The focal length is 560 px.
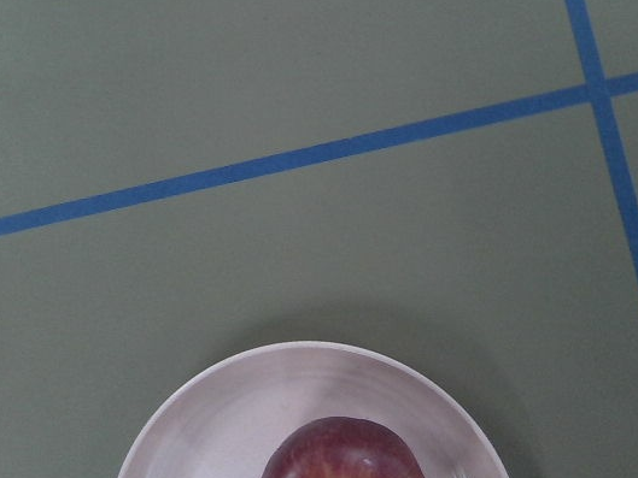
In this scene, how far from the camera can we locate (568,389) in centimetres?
28.8

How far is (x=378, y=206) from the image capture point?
30.2 centimetres

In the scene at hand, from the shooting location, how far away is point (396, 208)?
0.301 meters

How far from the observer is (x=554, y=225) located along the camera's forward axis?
296 millimetres

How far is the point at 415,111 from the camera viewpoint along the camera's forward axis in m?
0.305

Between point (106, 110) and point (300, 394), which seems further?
point (106, 110)

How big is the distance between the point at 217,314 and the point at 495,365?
5.84 inches

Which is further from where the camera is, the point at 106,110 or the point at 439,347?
the point at 106,110

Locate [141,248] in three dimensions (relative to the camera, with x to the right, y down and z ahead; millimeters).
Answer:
(-98, 5, 307)

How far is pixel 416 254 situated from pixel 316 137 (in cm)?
8.3

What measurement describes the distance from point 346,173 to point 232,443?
6.12 inches

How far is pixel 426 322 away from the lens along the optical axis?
295 millimetres

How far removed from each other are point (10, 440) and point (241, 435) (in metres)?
0.131

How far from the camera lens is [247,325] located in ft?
0.984

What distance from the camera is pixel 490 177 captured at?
300mm

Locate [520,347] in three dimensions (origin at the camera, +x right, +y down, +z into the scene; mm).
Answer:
(104, 56, 291)

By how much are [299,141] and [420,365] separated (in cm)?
13.6

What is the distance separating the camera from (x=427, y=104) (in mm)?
305

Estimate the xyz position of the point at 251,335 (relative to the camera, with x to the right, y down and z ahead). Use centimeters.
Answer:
(-3.6, 5.2, 29.9)

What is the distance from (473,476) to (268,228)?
0.162 meters

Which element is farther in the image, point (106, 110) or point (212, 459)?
point (106, 110)
